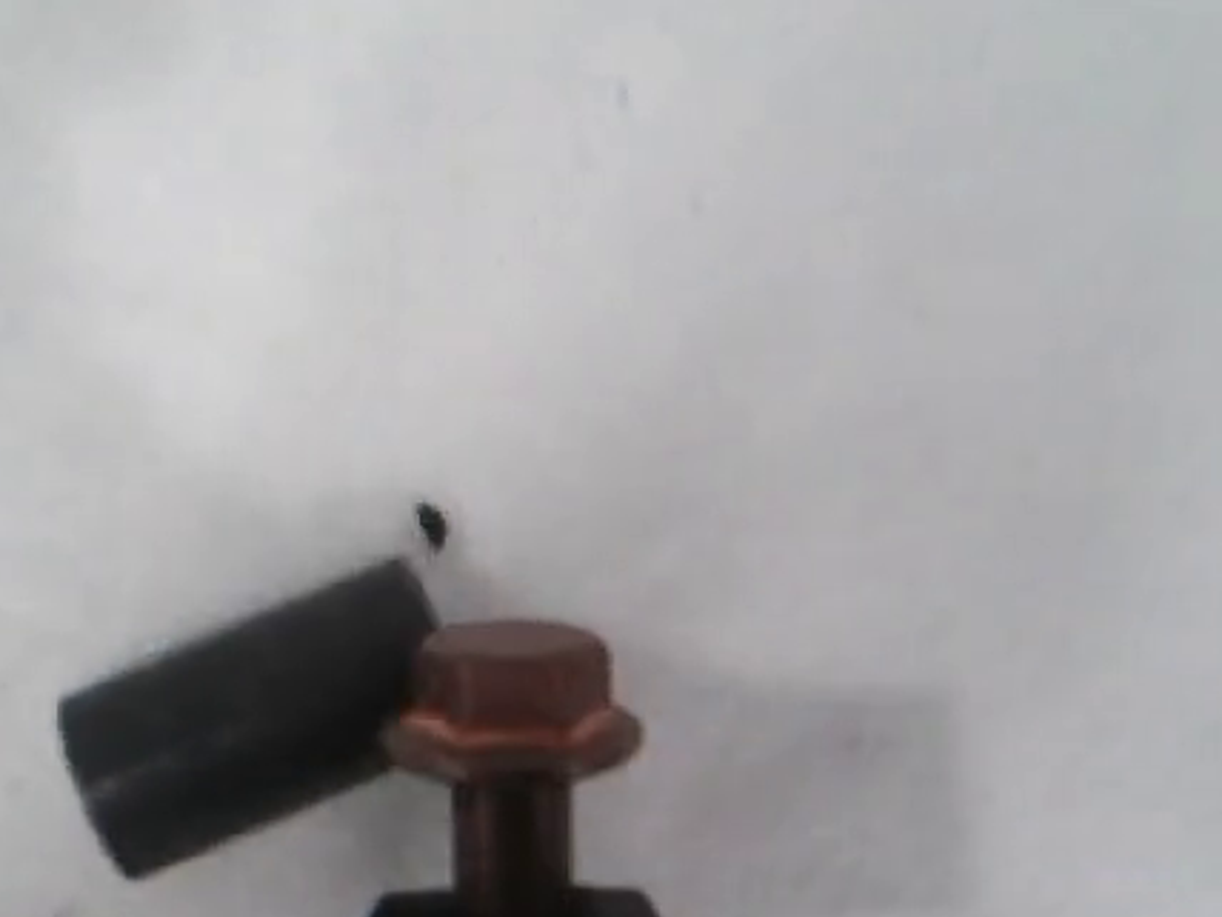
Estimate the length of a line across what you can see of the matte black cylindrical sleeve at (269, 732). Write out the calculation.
True size ≈ 1.8 cm
Endpoints: (225, 630), (301, 805)
Size in pixels = √((301 − 225)² + (805 − 630)²) = 191 px
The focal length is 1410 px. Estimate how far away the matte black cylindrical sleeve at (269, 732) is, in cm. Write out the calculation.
Depth = focal length × true size ÷ size in pixels = 1410 × 1.8 ÷ 191 = 13.3 cm
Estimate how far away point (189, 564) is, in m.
0.135
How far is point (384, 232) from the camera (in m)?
0.136
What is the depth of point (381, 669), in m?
0.124
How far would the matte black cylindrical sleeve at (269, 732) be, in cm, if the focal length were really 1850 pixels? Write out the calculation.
Depth = focal length × true size ÷ size in pixels = 1850 × 1.8 ÷ 191 = 17.4 cm
